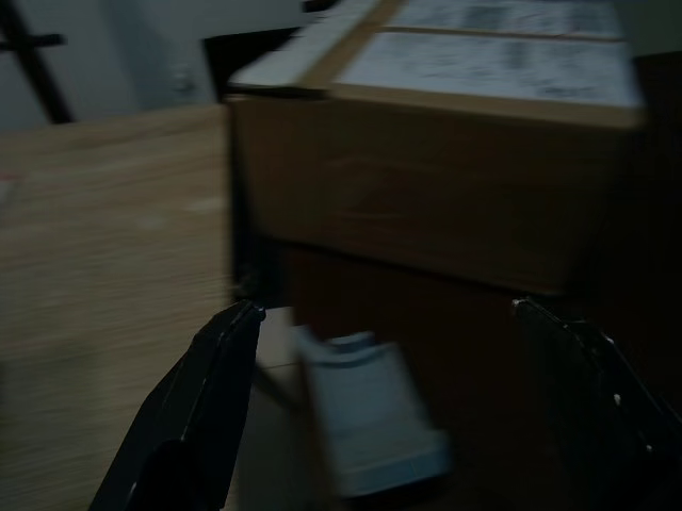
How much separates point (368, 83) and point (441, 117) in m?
0.050

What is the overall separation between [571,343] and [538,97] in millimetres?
186

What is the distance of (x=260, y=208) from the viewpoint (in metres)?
0.307

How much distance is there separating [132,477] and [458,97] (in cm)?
22.4

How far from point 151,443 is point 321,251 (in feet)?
0.846

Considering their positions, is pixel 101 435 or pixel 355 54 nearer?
pixel 101 435

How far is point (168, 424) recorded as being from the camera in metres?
0.067

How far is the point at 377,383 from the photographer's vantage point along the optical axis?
0.237 m

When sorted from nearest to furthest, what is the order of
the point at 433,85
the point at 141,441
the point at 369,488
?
the point at 141,441 → the point at 369,488 → the point at 433,85

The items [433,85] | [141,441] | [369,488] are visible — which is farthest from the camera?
[433,85]

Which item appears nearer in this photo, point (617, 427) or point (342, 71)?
point (617, 427)

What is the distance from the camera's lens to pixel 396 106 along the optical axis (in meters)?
0.230

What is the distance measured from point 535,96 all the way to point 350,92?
0.098 m

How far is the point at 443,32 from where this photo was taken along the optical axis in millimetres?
301

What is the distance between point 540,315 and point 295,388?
17.6 centimetres

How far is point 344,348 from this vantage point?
0.833ft

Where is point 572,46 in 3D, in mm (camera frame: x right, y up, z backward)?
(147, 134, -280)

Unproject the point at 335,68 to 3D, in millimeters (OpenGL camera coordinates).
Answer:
(-6, 113, -264)

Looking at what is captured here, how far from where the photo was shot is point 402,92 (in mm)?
237

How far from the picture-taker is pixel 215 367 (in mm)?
77

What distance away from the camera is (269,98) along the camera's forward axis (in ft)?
0.813

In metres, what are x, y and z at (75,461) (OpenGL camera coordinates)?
(-0.127, -0.098, -0.205)

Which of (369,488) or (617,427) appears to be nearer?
(617,427)
